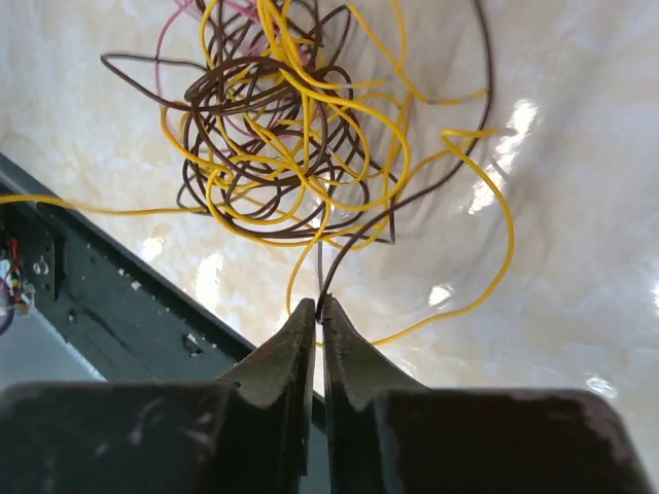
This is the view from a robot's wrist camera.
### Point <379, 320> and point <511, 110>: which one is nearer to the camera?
point <511, 110>

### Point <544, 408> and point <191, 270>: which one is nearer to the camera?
point <544, 408>

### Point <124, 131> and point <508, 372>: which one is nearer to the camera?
point <508, 372>

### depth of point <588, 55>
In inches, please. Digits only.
5.1

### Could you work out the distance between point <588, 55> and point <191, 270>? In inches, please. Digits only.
9.1

